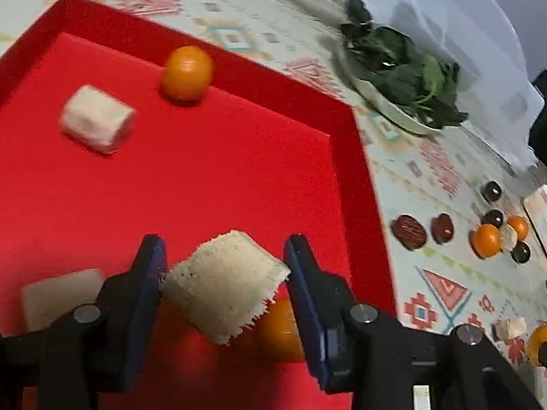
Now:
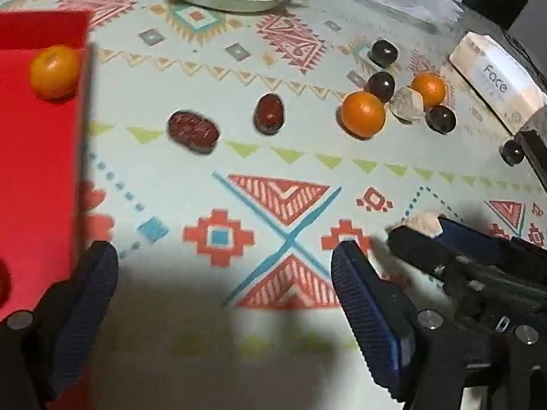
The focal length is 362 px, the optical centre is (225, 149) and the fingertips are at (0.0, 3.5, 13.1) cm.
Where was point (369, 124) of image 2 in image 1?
[490, 250]
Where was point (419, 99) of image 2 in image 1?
[515, 236]
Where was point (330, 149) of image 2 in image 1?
[466, 262]
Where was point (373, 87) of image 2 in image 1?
[490, 221]
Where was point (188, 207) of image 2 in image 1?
[405, 288]
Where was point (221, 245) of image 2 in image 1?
[422, 319]
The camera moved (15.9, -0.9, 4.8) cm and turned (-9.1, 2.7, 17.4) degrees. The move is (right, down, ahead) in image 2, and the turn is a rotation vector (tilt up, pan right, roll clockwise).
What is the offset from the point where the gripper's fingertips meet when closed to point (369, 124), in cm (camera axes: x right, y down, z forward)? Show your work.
Same point in image 1: (490, 250)
Lens distortion: too large to triangulate
Depth ≈ 25.0 cm
Right of the camera ≈ 10.5 cm
Down from the camera ≈ -1.8 cm
Offset = (right, down, depth) - fingertips = (10.5, -1.8, 25.0) - (0.0, 3.5, 13.1) = (10.5, -5.3, 11.9) cm
Between the fingers? no
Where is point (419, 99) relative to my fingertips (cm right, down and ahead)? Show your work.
Same point in image 1: (515, 236)
Lens distortion: too large to triangulate
Depth ≈ 28.1 cm
Right of the camera ≈ 16.8 cm
Down from the camera ≈ -4.4 cm
Offset = (right, down, depth) - fingertips = (16.8, -4.4, 28.1) - (0.0, 3.5, 13.1) = (16.8, -7.9, 15.0) cm
Between the fingers? no
